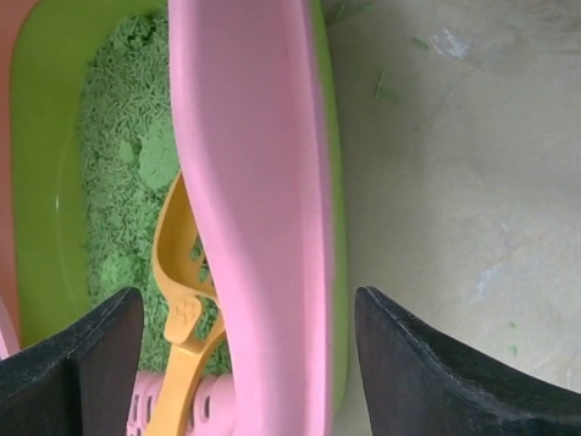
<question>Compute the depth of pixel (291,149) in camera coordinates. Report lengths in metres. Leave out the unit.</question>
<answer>0.257</answer>
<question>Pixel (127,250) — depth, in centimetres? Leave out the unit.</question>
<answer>40.2</answer>
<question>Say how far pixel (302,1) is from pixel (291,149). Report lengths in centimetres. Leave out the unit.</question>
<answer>7.4</answer>
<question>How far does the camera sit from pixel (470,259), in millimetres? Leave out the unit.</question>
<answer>303</answer>
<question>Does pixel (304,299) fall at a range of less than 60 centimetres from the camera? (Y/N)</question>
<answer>Y</answer>
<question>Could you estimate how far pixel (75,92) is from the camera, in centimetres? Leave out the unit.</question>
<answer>44.8</answer>
